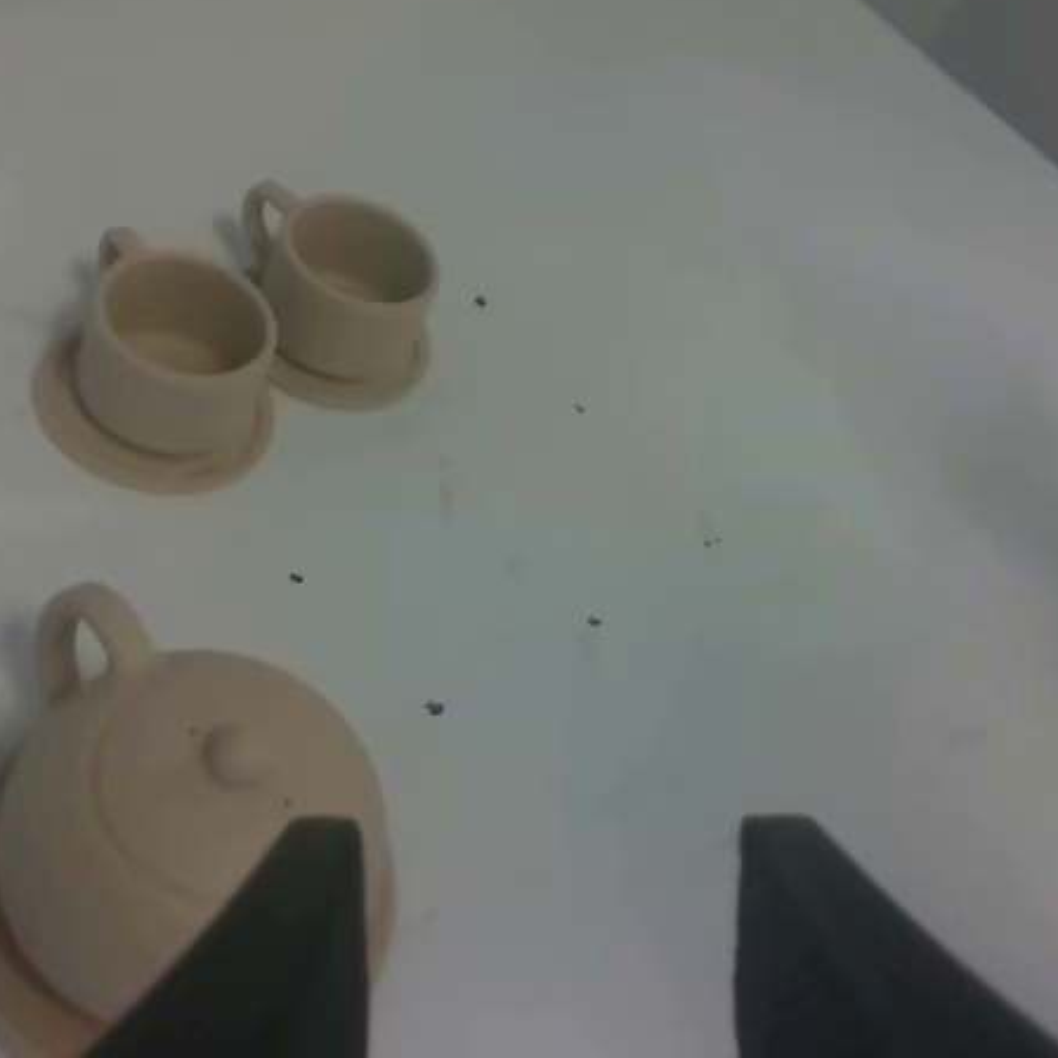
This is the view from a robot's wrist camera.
[request] How far does the squat pale beige clay teapot at (171, 763) sit from the lid knob at (234, 749)?
[reply] 0.5 inches.
[request] Tell me the width of the lid knob in the real world.
a. 2.2 inches
b. 0.5 inches
c. 1.1 inches
[reply] b. 0.5 inches
